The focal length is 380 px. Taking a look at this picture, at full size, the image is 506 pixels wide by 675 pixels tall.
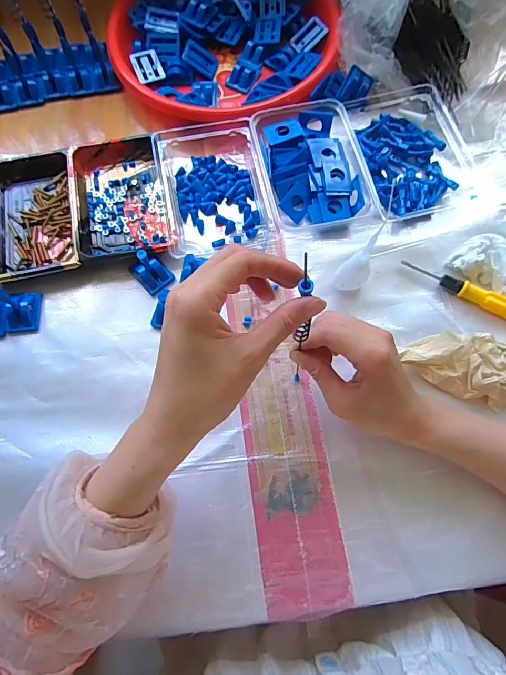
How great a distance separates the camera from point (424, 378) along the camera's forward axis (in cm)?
37.4

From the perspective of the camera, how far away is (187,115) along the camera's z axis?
0.47 meters

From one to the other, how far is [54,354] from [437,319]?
0.41 meters

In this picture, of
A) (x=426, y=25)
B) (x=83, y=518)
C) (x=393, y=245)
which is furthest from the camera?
(x=426, y=25)

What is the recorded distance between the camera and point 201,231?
444 millimetres

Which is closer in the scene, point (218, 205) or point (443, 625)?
point (443, 625)

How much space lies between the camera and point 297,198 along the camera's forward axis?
44.5 cm

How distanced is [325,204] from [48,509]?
388 millimetres

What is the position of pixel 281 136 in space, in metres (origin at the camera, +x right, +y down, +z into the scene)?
(0.033, -0.238, 0.449)

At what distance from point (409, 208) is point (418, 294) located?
10.5cm

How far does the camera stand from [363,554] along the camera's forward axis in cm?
33.0

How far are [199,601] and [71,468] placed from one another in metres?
0.17

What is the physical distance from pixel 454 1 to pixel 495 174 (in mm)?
229

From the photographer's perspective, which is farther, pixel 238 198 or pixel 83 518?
pixel 238 198

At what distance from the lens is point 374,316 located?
0.41m

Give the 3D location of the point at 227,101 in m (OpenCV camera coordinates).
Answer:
(-0.034, -0.313, 0.504)

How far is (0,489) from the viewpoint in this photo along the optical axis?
1.148ft

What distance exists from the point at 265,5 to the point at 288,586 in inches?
27.36

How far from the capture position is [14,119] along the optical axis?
0.51m

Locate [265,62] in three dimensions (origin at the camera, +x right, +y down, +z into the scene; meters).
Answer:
(0.017, -0.374, 0.516)

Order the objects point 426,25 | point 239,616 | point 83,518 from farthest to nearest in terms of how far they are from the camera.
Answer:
1. point 426,25
2. point 239,616
3. point 83,518

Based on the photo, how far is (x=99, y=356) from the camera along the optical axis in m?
0.40

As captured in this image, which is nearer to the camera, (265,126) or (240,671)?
(240,671)
